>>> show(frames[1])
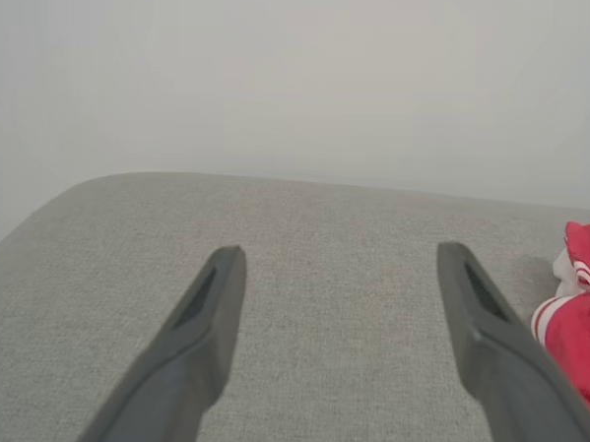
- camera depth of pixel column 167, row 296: 366 mm
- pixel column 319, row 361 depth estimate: 310 mm
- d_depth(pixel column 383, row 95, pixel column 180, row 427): 616 mm
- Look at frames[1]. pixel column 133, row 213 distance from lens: 483 mm
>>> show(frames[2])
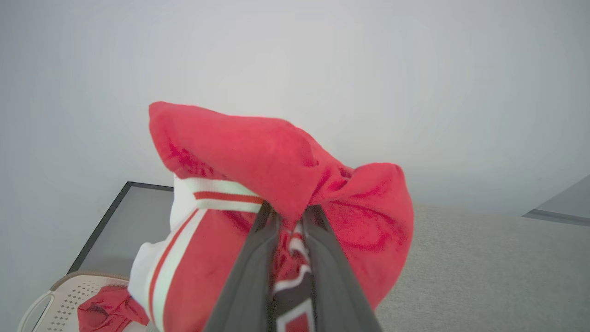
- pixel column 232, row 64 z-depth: 439 mm
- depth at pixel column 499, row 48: 352 mm
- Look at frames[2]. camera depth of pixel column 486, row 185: 605 mm
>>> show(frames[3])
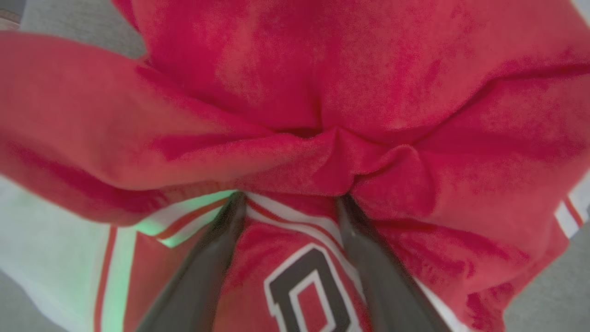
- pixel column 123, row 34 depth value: 93 mm
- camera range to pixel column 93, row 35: 94 mm
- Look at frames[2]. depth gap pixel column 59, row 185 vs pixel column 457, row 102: 199 mm
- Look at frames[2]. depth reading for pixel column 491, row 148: 511 mm
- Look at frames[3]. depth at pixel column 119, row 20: 93 mm
